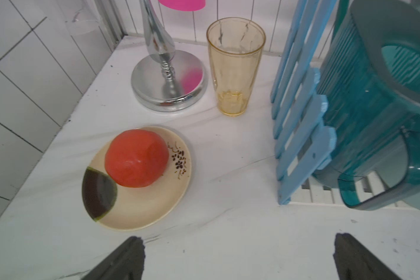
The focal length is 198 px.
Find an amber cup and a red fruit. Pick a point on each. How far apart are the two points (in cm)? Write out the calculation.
Amber cup: pixel (235, 69), depth ≈ 27.3 cm
Red fruit: pixel (136, 157), depth ≈ 25.0 cm
Difference across the image ≈ 16.8 cm
Depth difference = 27.3 − 25.0 = 2.3 cm
Distance = √(difference across the image² + depth difference²) = √(16.8² + 2.3²) = 17.0 cm
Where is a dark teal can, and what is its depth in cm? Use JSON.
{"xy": [384, 100], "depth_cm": 16.3}
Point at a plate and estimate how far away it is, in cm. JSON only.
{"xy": [147, 203], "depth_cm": 27.9}
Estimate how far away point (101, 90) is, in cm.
38.9
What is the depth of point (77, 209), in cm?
27.6
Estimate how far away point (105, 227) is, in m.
0.265
